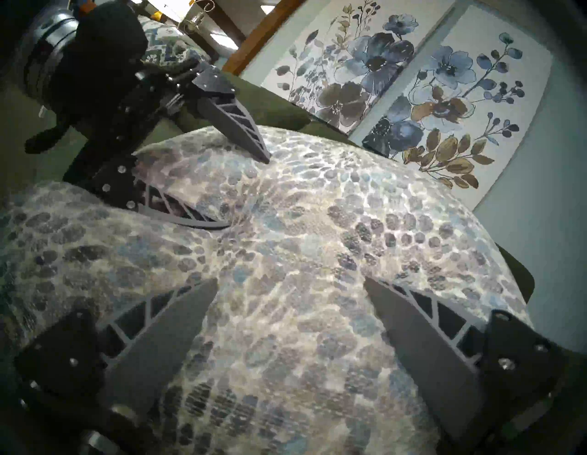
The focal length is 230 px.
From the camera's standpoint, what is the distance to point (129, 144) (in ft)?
0.46

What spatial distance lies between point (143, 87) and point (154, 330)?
0.15 meters

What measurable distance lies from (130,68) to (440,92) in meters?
1.31

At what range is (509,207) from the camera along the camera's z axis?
2.607 ft

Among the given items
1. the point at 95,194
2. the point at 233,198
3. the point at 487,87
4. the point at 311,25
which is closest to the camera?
the point at 95,194

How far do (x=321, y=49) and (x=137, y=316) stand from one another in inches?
67.88

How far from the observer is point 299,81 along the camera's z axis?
1.36m

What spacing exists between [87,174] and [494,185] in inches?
49.22

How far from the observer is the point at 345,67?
1.22 metres

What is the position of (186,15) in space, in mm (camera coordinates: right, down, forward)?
(-756, -1537, 1301)

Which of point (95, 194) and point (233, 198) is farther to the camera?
point (233, 198)

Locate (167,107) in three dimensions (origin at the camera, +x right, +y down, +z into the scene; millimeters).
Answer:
(-94, -91, 158)

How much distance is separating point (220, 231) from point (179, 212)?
1.22 inches

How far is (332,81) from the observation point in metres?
1.24

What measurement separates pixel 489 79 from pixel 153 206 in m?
1.46

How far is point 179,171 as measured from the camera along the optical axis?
17.0 centimetres

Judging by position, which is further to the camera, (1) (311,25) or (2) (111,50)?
(1) (311,25)

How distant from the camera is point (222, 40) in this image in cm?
462.5

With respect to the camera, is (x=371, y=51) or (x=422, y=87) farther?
(x=371, y=51)

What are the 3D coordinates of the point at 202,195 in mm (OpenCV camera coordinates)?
(-66, -23, 166)

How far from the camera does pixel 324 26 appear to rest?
1323mm

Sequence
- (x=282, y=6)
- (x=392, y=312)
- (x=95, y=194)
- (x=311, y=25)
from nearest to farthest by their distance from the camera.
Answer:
(x=392, y=312)
(x=95, y=194)
(x=311, y=25)
(x=282, y=6)

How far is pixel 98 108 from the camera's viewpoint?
118 mm
